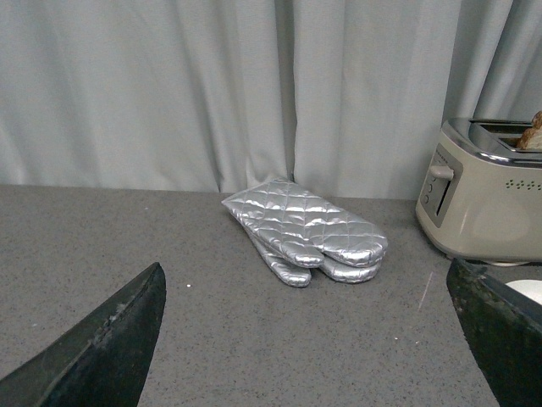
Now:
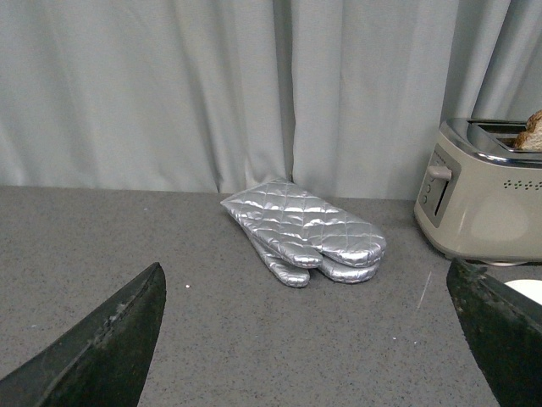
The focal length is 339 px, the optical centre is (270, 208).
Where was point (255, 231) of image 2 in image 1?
[256, 231]
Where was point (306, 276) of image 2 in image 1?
[307, 276]
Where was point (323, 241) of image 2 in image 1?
[325, 240]
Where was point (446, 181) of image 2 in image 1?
[448, 180]
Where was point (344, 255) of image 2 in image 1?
[345, 255]
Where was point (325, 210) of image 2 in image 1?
[327, 210]
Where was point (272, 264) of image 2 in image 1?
[273, 263]
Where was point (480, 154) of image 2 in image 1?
[482, 154]
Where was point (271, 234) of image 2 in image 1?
[272, 234]
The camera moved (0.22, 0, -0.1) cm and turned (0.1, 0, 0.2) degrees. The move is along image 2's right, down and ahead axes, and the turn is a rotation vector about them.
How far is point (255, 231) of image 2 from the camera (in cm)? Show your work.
Same point in image 1: (256, 231)
Lens distortion: small
Without the rotation = (256, 231) rotated by (-0.1, 0, -0.2) degrees = (256, 232)
Parallax in x = 256 - 255 = 1 px, too small to triangulate
Estimated depth ≈ 53.9 cm
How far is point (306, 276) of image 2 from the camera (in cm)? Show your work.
Same point in image 1: (307, 276)
Lens distortion: small
Without the rotation = (307, 276) rotated by (-0.1, 0, -0.2) degrees = (307, 276)
Parallax in x = 307 - 306 = 1 px, too small to triangulate
Estimated depth ≈ 48.0 cm
